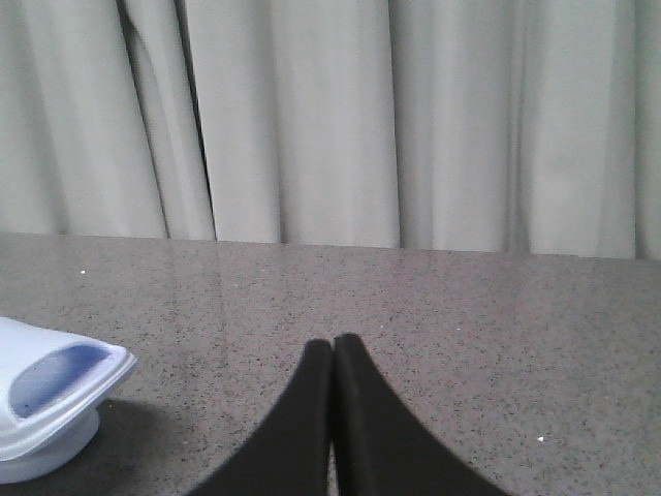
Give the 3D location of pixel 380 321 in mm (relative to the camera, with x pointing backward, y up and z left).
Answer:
(-505, -85, -46)

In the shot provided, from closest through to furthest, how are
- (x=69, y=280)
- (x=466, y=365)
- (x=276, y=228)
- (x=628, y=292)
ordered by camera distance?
(x=466, y=365) < (x=628, y=292) < (x=69, y=280) < (x=276, y=228)

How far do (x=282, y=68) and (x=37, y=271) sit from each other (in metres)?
0.403

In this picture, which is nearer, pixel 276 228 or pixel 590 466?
pixel 590 466

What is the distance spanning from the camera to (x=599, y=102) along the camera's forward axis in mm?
586

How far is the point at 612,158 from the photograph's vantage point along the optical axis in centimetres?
60.0

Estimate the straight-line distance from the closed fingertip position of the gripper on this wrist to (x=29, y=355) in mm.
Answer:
268

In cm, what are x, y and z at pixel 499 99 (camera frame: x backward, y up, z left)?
(-60.7, 16.4, -19.7)

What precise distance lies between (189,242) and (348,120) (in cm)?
28.6

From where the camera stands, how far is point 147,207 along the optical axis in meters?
0.732

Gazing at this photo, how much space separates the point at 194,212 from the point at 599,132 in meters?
0.529

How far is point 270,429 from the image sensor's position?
7.8 cm

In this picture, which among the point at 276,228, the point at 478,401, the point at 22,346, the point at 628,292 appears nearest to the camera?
the point at 22,346

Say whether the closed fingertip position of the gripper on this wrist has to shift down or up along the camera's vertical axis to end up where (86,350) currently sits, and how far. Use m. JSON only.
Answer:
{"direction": "down", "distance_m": 0.042}

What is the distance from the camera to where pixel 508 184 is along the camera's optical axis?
64.9 centimetres

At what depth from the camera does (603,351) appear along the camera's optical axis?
1.464 feet

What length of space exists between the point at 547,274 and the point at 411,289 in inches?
6.48

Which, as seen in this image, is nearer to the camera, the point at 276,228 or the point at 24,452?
the point at 24,452

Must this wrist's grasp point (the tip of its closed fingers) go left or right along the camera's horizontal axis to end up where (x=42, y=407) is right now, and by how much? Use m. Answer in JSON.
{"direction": "left", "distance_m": 0.167}

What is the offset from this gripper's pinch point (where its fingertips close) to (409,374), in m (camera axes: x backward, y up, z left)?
(-0.308, -0.083, -0.062)

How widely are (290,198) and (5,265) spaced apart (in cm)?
38.1

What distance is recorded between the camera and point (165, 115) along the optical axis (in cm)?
67.7

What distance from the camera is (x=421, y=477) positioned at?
0.064m

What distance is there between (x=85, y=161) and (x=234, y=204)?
239 mm

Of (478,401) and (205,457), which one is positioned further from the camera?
(478,401)

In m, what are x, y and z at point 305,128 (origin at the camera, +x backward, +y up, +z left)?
(-0.671, 0.144, 0.039)

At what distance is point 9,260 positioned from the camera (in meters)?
0.679
